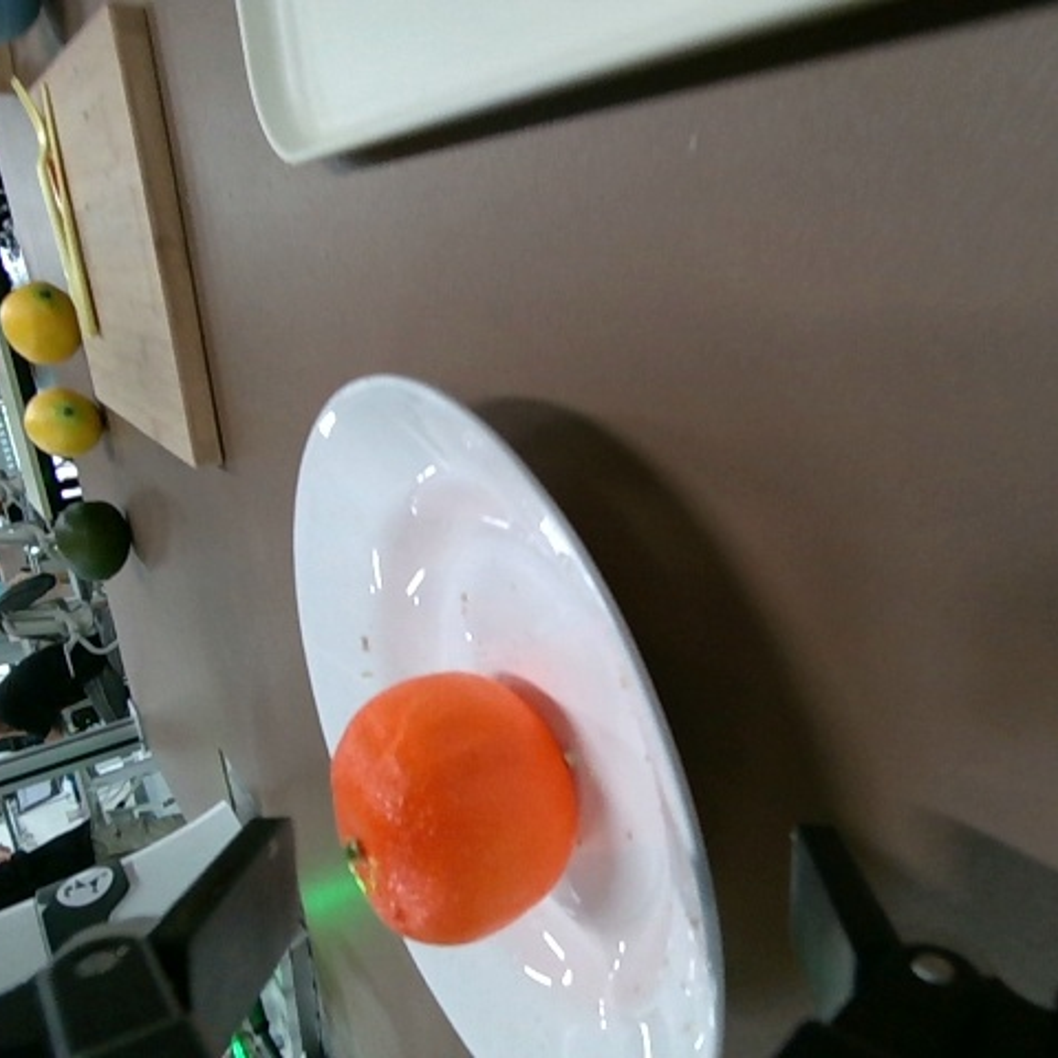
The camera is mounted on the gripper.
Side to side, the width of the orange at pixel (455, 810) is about 6.1 cm.
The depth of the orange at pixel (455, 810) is 21.1 cm.
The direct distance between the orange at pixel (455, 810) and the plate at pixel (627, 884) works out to 5.1 cm.
